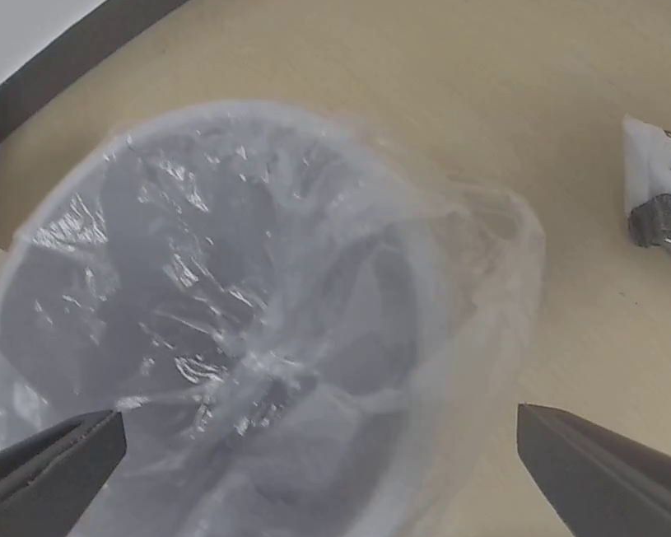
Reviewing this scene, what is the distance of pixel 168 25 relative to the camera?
2.181 feet

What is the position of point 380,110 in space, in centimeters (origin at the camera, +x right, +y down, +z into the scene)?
(5.4, -18.2, 47.3)

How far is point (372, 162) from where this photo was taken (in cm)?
16.0

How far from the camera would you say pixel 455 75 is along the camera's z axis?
0.464 metres

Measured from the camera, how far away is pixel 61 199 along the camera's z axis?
0.691ft

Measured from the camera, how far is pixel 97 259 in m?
0.233

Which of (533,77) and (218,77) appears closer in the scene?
(533,77)

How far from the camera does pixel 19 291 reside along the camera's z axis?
0.205 metres

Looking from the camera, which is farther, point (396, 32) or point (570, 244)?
point (396, 32)

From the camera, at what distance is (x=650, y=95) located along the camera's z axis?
0.388m

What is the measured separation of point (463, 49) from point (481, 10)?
0.082 meters

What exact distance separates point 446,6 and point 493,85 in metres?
0.163

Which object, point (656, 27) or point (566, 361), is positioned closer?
point (566, 361)

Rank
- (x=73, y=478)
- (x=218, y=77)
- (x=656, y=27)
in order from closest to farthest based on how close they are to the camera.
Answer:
(x=73, y=478) → (x=656, y=27) → (x=218, y=77)

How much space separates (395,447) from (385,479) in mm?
10

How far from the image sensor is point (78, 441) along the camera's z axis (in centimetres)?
7.5

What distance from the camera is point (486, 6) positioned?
49.1 cm

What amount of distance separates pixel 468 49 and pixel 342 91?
168 millimetres

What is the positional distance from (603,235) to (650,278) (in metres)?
0.058

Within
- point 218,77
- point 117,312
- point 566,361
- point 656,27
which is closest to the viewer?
point 117,312

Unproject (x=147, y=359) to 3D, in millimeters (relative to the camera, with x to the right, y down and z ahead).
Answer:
(-115, 59, 251)

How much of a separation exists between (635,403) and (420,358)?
0.940ft

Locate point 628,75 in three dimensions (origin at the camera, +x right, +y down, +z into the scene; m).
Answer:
(0.344, -0.210, 0.404)
